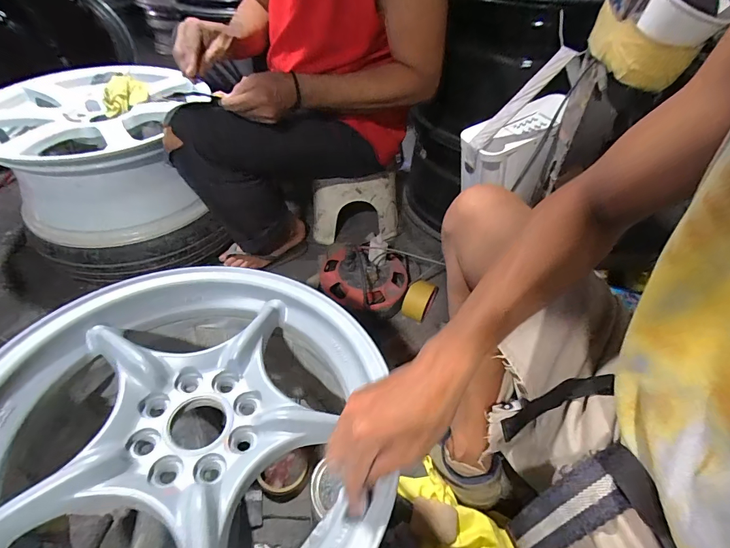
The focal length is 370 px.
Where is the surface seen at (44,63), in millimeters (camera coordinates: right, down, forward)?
(-1074, -706, 1245)

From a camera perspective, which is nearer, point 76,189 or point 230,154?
point 230,154

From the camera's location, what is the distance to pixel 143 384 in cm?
39.0

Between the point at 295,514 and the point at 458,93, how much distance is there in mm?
896

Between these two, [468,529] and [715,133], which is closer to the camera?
[715,133]

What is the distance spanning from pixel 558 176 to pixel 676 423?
0.462 meters

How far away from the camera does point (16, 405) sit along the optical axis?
0.364 metres

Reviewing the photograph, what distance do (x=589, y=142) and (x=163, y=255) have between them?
2.858ft

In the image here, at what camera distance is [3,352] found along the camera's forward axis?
14.40 inches

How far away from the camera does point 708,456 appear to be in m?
0.214

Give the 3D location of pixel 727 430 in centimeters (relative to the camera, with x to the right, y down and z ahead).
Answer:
(20.2, 8.7, 20.7)

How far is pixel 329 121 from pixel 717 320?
2.113 ft

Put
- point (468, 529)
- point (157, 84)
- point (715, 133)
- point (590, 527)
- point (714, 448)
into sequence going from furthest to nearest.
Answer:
point (157, 84) → point (468, 529) → point (590, 527) → point (715, 133) → point (714, 448)

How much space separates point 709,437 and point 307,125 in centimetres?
67.6

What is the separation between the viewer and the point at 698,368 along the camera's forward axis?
228 mm

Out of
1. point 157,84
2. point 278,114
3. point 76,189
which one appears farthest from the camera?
point 157,84

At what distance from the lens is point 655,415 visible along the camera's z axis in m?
0.255

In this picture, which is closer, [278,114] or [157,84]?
[278,114]

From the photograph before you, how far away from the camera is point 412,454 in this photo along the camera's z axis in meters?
0.318

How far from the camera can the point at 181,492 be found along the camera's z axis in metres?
0.334

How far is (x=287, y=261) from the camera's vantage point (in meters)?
0.968

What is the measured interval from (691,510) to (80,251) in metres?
1.008

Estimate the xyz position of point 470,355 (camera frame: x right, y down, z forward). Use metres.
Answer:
(0.089, 0.069, 0.316)
